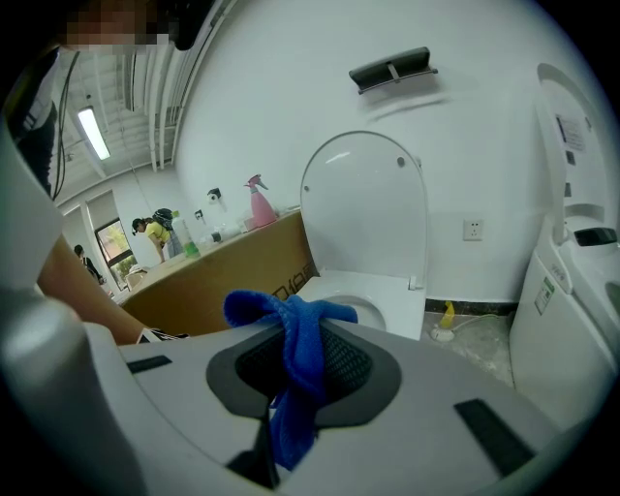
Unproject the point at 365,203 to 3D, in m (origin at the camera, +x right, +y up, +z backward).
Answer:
(0.145, 0.114, -0.355)

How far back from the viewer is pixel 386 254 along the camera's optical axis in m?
0.365

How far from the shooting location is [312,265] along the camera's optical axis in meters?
0.587

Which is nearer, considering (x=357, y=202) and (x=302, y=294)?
(x=357, y=202)

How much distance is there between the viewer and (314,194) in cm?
44.5

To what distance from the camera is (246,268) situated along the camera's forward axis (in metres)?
0.378

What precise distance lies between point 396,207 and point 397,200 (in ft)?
0.060

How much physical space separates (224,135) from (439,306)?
6.464 feet

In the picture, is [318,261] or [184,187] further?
[184,187]

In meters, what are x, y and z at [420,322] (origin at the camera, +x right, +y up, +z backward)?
(0.234, -0.157, -0.245)

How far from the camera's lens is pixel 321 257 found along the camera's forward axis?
525 millimetres

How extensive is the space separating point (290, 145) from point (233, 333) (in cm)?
88.6

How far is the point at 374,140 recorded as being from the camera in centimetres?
28.1

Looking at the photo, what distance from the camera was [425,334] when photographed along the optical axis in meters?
0.542

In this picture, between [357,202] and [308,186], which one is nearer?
[357,202]

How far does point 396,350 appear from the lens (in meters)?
0.054

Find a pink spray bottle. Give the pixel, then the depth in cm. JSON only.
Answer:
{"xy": [259, 203], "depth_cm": 55.8}

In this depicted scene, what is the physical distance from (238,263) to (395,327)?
40.4 centimetres

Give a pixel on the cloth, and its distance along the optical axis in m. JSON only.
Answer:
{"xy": [299, 357], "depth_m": 0.078}
